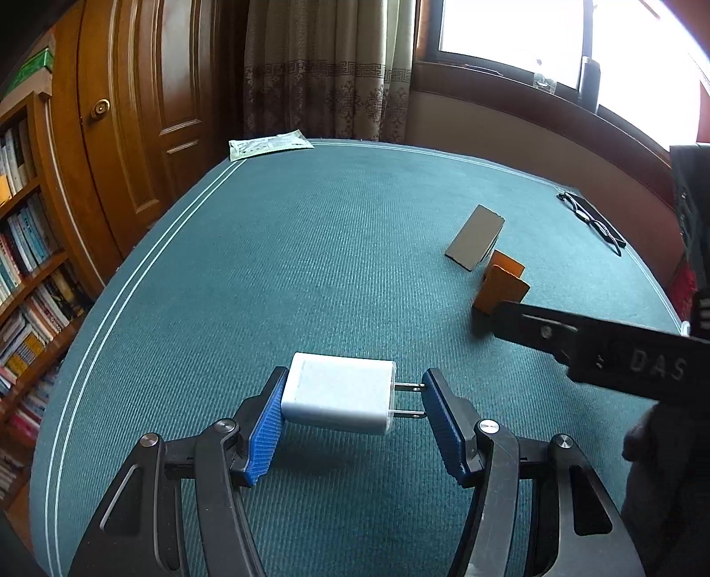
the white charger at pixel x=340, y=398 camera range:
9.8 centimeters
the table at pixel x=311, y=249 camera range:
22.0 centimeters
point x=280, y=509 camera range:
9.4 centimeters
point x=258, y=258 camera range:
20.8 centimeters
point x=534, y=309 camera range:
9.7 centimeters
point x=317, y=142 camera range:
44.3 centimeters
